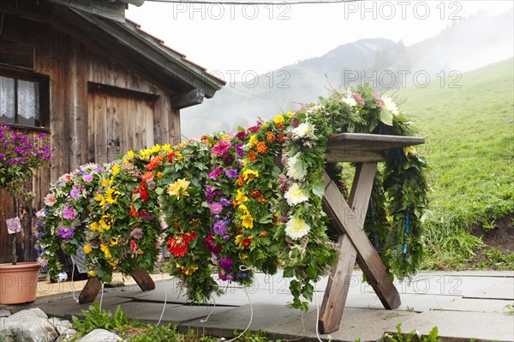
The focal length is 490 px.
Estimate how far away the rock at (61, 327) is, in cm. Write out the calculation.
Edges: (50, 317), (62, 333)
Real size ≈ 16.6 cm
Size in pixels = √((62 − 50)² + (333 − 317)²) = 20 px
Depth = focal length × real size ÷ size in pixels = 490 × 16.6 ÷ 20 = 406.7 cm
